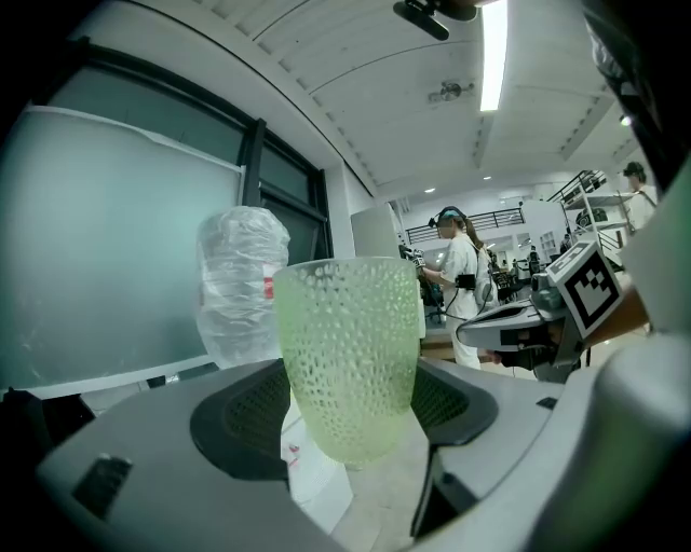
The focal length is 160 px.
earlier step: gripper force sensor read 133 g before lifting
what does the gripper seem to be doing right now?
it seems to be gripping and holding up a cup.
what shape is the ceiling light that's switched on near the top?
it's a long, narrow rectangular strip.
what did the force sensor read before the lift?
it read 133 g.
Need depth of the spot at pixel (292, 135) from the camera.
around 1.260 meters
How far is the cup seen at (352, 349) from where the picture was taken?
around 0.061 meters
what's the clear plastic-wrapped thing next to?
it's next to the frosted panel by the windows, just left of the green cup.
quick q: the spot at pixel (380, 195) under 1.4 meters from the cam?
no
